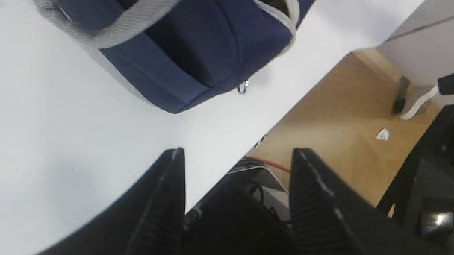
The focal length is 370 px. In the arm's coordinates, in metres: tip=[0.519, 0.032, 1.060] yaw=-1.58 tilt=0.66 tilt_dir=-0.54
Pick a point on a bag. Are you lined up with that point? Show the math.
Bag: pixel (181, 23)
Spot straight below the gripper: (135, 159)
Error right in the picture ≈ 0.005 m
Error up in the picture ≈ 0.095 m
Picture right, in the arm's axes = (cos(yaw), sin(yaw)) = (cos(-1.58), sin(-1.58)) = (-0.009, -1.000)
Picture up, in the arm's axes = (-sin(yaw), cos(yaw)) = (1.000, -0.009)
Move = error right × picture right + error up × picture up = 0.005 × (-0.009, -1.000) + 0.095 × (1.000, -0.009) = (0.095, -0.006) m
Goal = tip + move = (0.519, 0.032) + (0.095, -0.006) = (0.614, 0.026) m
Distance to move = √(0.095² + (-0.006)²) = 0.095 m
Lined up (within 0.02 m)? 0.095 ≥ 0.02, so no
